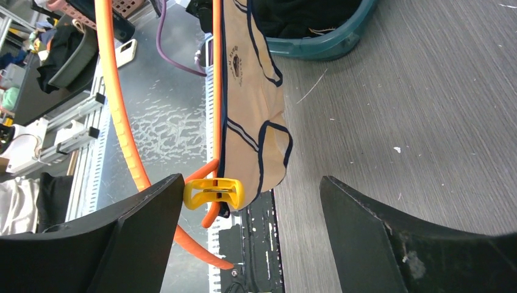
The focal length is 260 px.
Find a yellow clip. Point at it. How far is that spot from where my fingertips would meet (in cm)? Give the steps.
Where the fingertips would meet: at (249, 181), depth ≈ 14.9 cm
Yellow clip: at (223, 189), depth ≈ 14.2 cm
Ahead = object depth - fingertip depth = 14.2 - 14.9 = -0.7 cm
Right of the fingertips ≈ -1.4 cm
Down from the fingertips ≈ 0.3 cm
Total distance = sqrt(ahead^2 + right^2 + down^2) = sqrt((-0.7)^2 + (-1.4)^2 + 0.3^2) = 1.6 cm
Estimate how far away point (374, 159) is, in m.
0.37
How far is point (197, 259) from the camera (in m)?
0.45
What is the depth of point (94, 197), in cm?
65.2
